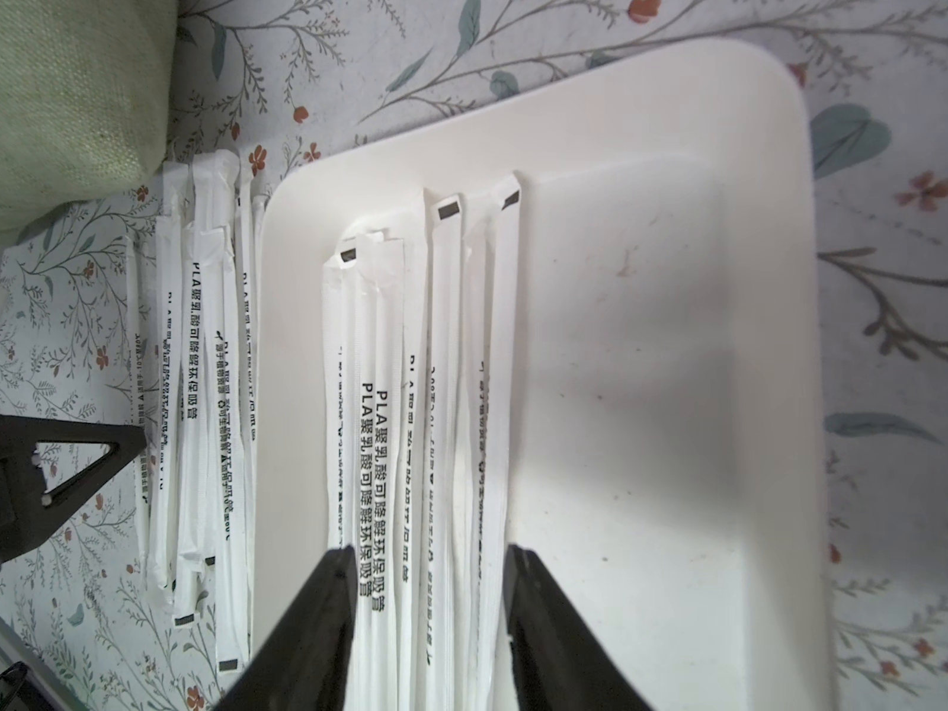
Hey, is the floral cloth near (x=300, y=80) within 20 cm of your fingertips right now?

No

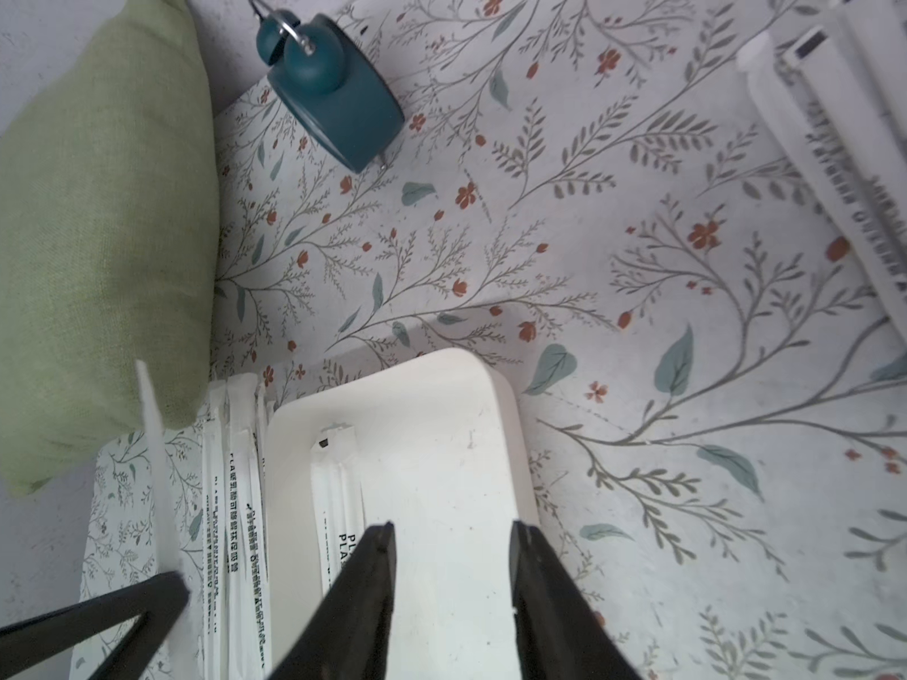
Hey, is the white tray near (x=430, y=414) within 10 cm of your fingertips right now?

No

